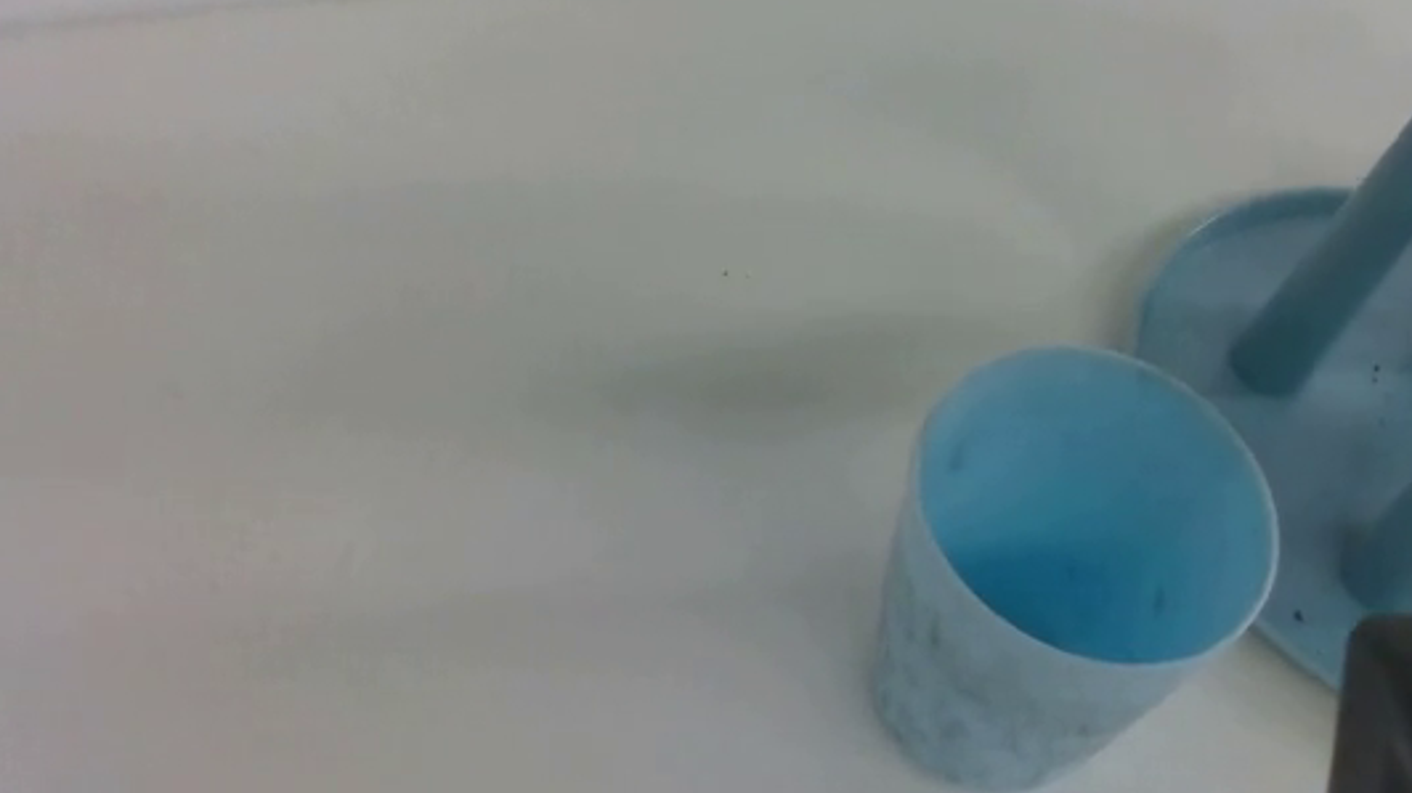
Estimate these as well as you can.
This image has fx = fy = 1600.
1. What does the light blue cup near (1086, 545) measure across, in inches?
3.0 in.
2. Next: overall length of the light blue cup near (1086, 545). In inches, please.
4.3 in.
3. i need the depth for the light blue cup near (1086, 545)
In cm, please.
38.4 cm.
